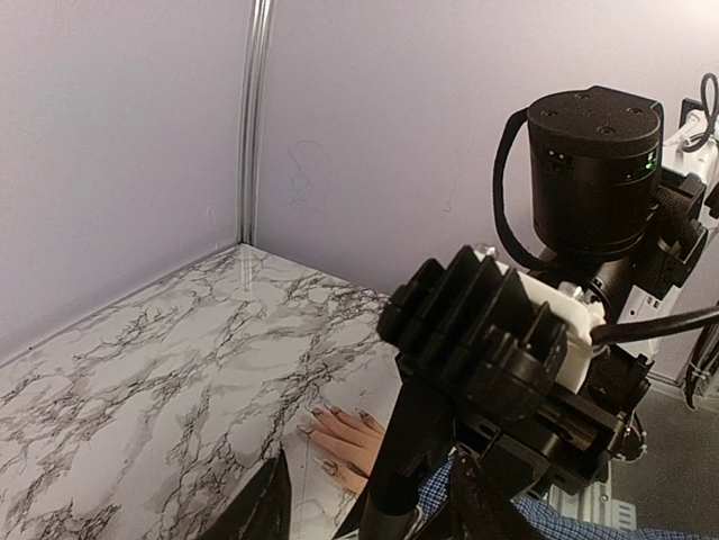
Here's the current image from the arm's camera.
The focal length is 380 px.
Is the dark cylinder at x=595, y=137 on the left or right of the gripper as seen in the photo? right
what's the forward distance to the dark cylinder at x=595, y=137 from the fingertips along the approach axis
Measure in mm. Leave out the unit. 61
